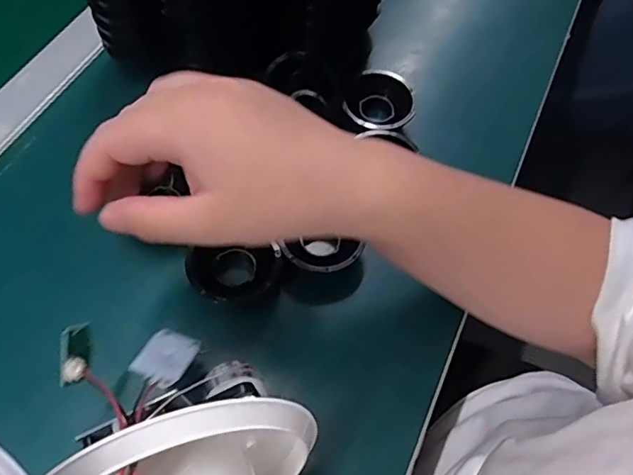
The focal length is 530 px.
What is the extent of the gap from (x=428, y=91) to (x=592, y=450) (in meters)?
0.78

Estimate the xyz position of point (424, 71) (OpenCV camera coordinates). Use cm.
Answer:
(18.7, -28.5, 90.6)

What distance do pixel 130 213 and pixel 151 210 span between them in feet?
0.04

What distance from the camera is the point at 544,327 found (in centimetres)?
30.9

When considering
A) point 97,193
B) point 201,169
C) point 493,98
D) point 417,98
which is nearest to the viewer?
point 201,169

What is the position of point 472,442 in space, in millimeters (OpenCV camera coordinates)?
(114, 150, 383)

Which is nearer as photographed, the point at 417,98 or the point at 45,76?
the point at 45,76

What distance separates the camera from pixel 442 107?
0.94 meters

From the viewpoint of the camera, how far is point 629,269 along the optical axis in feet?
0.92

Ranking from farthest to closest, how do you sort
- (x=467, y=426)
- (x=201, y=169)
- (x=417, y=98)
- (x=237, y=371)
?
(x=417, y=98), (x=467, y=426), (x=237, y=371), (x=201, y=169)

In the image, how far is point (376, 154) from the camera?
257 millimetres

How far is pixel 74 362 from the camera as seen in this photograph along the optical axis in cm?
27.0

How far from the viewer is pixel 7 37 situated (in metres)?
0.68

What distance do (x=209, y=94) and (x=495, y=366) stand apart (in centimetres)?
36.0

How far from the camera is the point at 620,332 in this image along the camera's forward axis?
277mm

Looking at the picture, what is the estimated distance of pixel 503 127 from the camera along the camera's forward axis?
886mm

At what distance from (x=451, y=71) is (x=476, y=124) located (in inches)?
4.33

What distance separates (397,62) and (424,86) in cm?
6.5

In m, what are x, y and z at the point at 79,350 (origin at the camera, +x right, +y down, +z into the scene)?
(-0.121, 0.058, 0.272)

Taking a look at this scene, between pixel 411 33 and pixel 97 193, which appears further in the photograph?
pixel 411 33

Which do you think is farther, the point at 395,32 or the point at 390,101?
the point at 395,32

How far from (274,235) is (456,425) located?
0.897ft

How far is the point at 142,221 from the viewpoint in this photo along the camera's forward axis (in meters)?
0.23
